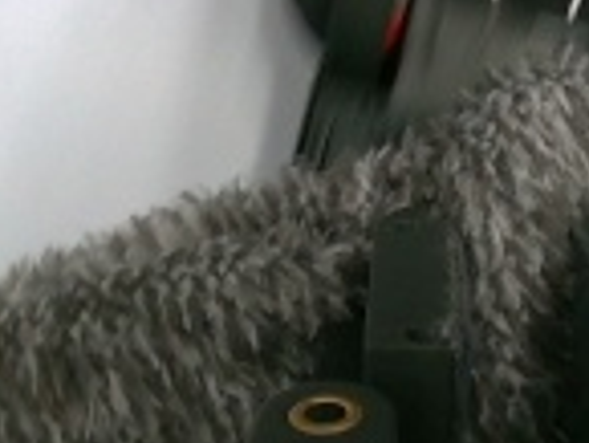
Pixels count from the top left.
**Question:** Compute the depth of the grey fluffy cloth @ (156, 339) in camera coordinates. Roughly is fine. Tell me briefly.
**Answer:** The grey fluffy cloth @ (156, 339) is at a depth of 4in.

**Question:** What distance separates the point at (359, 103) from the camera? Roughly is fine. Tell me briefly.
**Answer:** The point at (359, 103) is at a depth of 5in.

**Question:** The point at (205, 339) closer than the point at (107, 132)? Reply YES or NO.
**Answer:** YES

